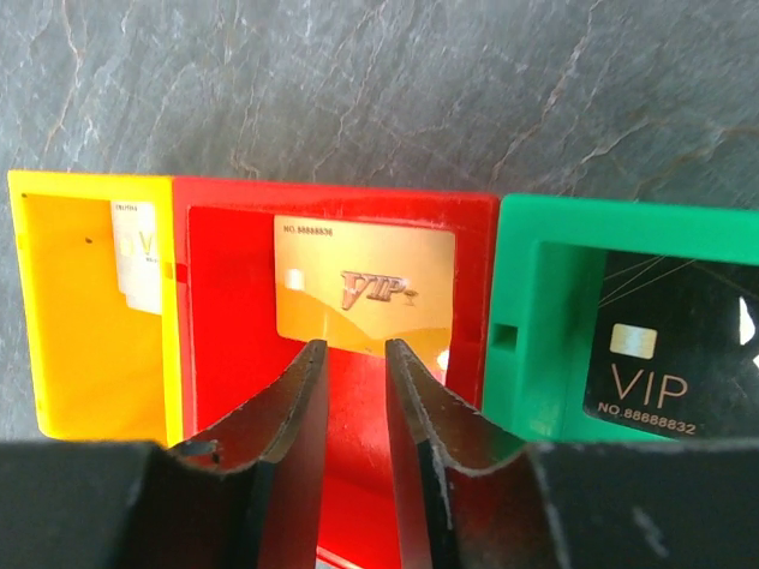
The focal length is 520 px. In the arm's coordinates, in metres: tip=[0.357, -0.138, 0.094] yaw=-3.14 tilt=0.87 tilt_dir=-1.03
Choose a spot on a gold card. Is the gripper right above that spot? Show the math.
Gold card: pixel (364, 288)
Going straight down, the gripper lands at: (426, 318)
Offset right in the image ~ -0.026 m
Offset up in the image ~ 0.009 m
Image right, in the arm's axes = (cos(yaw), sin(yaw)) = (cos(-3.14), sin(-3.14)) = (-1.000, -0.002)
Image up, in the arm's axes = (-sin(yaw), cos(yaw)) = (0.002, -1.000)
Move = offset right * image right + offset up * image up = -0.026 * (-1.000, -0.002) + 0.009 * (0.002, -1.000) = (0.026, -0.009) m
Target = tip + move = (0.357, -0.138) + (0.026, -0.009) = (0.383, -0.147) m
Distance to move = sqrt(0.026**2 + (-0.009)**2) = 0.028 m
Lined up (within 0.02 m)? 0.028 >= 0.02, so no
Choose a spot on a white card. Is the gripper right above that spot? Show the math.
White card: pixel (139, 240)
Going straight down, the gripper lands at: (426, 318)
Offset right in the image ~ -0.165 m
Offset up in the image ~ 0.022 m
Image right, in the arm's axes = (cos(yaw), sin(yaw)) = (cos(-3.14), sin(-3.14)) = (-1.000, -0.002)
Image up, in the arm's axes = (-sin(yaw), cos(yaw)) = (0.002, -1.000)
Move = offset right * image right + offset up * image up = -0.165 * (-1.000, -0.002) + 0.022 * (0.002, -1.000) = (0.165, -0.022) m
Target = tip + move = (0.357, -0.138) + (0.165, -0.022) = (0.522, -0.160) m
Distance to move = sqrt(0.165**2 + (-0.022)**2) = 0.166 m
Lined up (within 0.02 m)? 0.166 >= 0.02, so no
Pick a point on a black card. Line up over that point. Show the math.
Black card: pixel (683, 349)
Going straight down, the gripper lands at: (426, 318)
Offset right in the image ~ 0.080 m
Offset up in the image ~ 0.002 m
Image right, in the arm's axes = (cos(yaw), sin(yaw)) = (cos(-3.14), sin(-3.14)) = (-1.000, -0.002)
Image up, in the arm's axes = (-sin(yaw), cos(yaw)) = (0.002, -1.000)
Move = offset right * image right + offset up * image up = 0.080 * (-1.000, -0.002) + 0.002 * (0.002, -1.000) = (-0.080, -0.002) m
Target = tip + move = (0.357, -0.138) + (-0.080, -0.002) = (0.277, -0.140) m
Distance to move = sqrt((-0.080)**2 + (-0.002)**2) = 0.080 m
Lined up before the move (within 0.02 m)? 0.080 >= 0.02, so no
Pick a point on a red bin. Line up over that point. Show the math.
Red bin: pixel (215, 301)
Going straight down, the gripper lands at: (426, 318)
Offset right in the image ~ -0.076 m
Offset up in the image ~ 0.003 m
Image right, in the arm's axes = (cos(yaw), sin(yaw)) = (cos(-3.14), sin(-3.14)) = (-1.000, -0.002)
Image up, in the arm's axes = (-sin(yaw), cos(yaw)) = (0.002, -1.000)
Move = offset right * image right + offset up * image up = -0.076 * (-1.000, -0.002) + 0.003 * (0.002, -1.000) = (0.076, -0.003) m
Target = tip + move = (0.357, -0.138) + (0.076, -0.003) = (0.433, -0.141) m
Distance to move = sqrt(0.076**2 + (-0.003)**2) = 0.076 m
Lined up before the move (within 0.02 m)? 0.076 >= 0.02, so no
